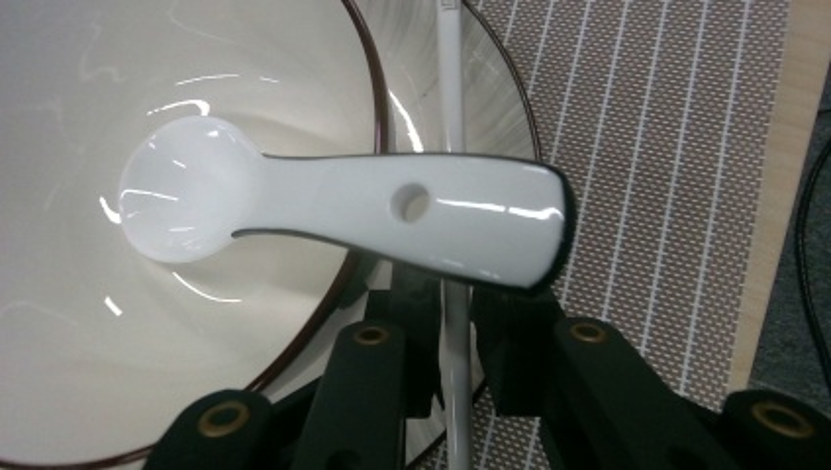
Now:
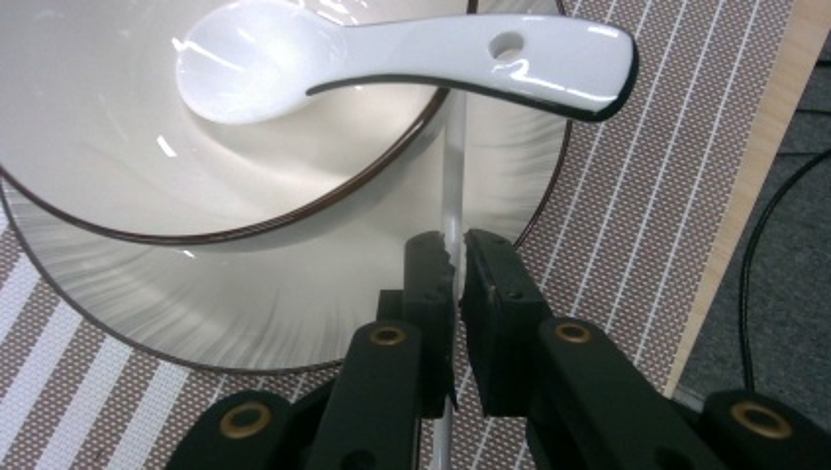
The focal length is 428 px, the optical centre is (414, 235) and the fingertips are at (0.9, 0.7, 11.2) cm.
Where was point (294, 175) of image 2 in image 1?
[259, 300]
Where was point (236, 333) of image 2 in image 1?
out of view
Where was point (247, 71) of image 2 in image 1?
[186, 200]
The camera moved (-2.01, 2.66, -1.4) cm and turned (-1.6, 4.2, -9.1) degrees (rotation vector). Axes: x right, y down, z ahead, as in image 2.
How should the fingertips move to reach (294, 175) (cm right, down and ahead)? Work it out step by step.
Same point in image 1: (259, 300)
Lens distortion: small
Corrected for the turn = (259, 300) rotated by (1.6, -4.2, 9.1) degrees = (215, 261)
Shift in y = 261 - 175 = 86 px
Pixels from centre = 261 - 235 = 26 px
Depth = (focal length · move down - pixels from centre · move ahead) / shift = (428 · 2.66 - 26 · (-1.4)) / 86 = (1138.48 - (-36.4)) / 86 = 1174.88 / 86 = 13.7 cm
Right of the camera = (x - centre x) · depth / focal length = (294 - 414) · 13.7 / 428 = -3.8 cm
Down from the camera = (y - centre y) · depth / focal length = (175 - 235) · 13.7 / 428 = -1.9 cm
Offset = (right, down, depth) - fingertips = (-3.8, -1.9, 13.7) - (0.9, 0.7, 11.2) = (-4.7, -2.6, 2.5) cm
Between the fingers? no
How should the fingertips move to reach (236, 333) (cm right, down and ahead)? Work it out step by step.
Same point in image 1: out of view, so can't triangulate
Depth by eye ≈ 13.0 cm
Right of the camera = (x - centre x) · depth / focal length = (236 - 414) · 13.0 / 428 = -5.4 cm
Down from the camera = (y - centre y) · depth / focal length = (333 - 235) · 13.0 / 428 = 3.0 cm
Offset = (right, down, depth) - fingertips = (-5.4, 3.0, 13.0) - (0.9, 0.7, 11.2) = (-6.3, 2.3, 1.8) cm
Between the fingers? no
